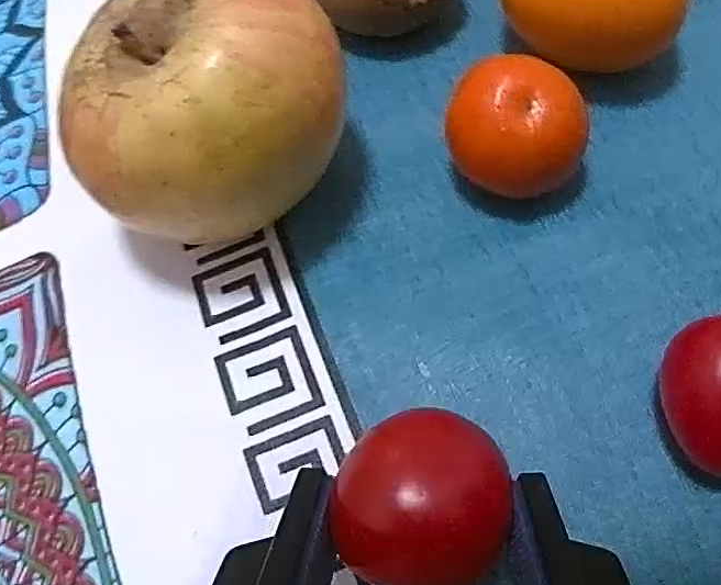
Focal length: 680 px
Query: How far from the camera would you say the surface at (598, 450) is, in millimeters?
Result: The estimated depth of the surface at (598, 450) from the camera is 142 millimeters.
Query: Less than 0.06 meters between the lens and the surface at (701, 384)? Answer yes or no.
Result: No.
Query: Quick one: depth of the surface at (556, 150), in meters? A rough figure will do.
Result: From where the picture was taken, the surface at (556, 150) is about 0.16 meters away.
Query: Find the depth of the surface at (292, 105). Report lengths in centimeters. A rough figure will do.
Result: The surface at (292, 105) appears at a camera distance of 14 centimeters.
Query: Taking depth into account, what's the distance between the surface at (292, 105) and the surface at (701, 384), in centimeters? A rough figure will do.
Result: The straight-line distance between the surface at (292, 105) and the surface at (701, 384) is 10 centimeters.
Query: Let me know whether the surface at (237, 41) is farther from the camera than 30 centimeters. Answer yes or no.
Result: No.
